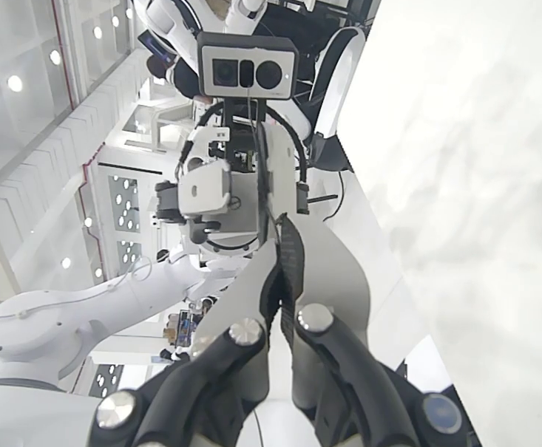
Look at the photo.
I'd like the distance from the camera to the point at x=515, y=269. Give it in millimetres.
198
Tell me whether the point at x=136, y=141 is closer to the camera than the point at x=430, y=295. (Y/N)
N
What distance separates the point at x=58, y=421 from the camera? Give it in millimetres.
366
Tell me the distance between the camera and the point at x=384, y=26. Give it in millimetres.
424
